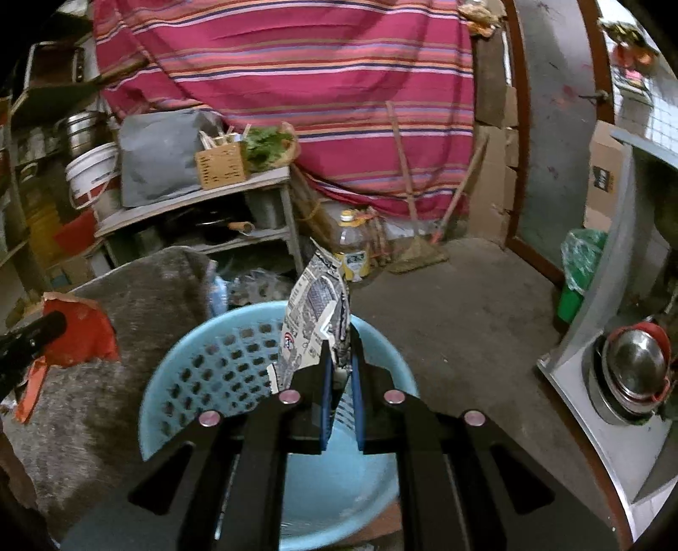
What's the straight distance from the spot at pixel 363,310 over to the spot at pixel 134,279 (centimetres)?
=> My estimate is 81.3 cm.
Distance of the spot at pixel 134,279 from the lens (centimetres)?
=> The depth is 39.2 cm.
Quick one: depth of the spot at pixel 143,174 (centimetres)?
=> It's roughly 69.1 cm from the lens.
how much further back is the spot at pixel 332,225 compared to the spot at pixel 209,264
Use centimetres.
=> About 62.9 cm.
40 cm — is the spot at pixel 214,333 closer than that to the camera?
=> Yep
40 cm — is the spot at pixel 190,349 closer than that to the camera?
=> Yep
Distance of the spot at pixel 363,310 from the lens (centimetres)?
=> Maybe 102.6 cm.
